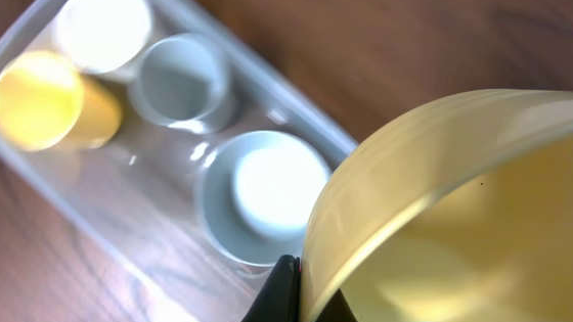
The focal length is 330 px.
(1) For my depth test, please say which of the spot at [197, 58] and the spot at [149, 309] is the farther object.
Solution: When the spot at [197, 58] and the spot at [149, 309] are compared by camera distance, the farther is the spot at [149, 309].
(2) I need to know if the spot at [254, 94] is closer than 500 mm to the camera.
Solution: yes
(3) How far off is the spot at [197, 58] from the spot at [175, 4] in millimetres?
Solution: The segment joining the spot at [175, 4] and the spot at [197, 58] has a length of 58 mm.
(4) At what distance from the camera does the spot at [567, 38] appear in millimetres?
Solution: By my estimate, the spot at [567, 38] is 343 mm from the camera.
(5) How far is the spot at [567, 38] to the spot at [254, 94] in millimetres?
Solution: The segment joining the spot at [567, 38] and the spot at [254, 94] has a length of 343 mm.
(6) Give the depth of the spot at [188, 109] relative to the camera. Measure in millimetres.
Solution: From the viewpoint of this photo, the spot at [188, 109] is 319 mm away.
